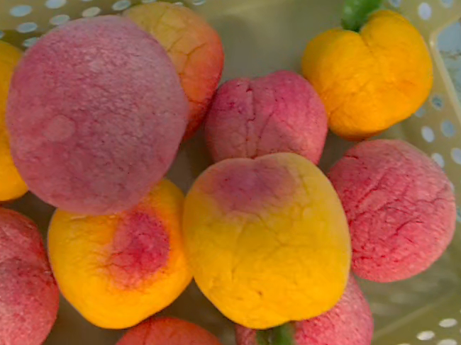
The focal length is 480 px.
(1) Before I do anything, I need to know how wide the peach seen at 96,114 is. A rough figure will do.
Solution: 7 cm
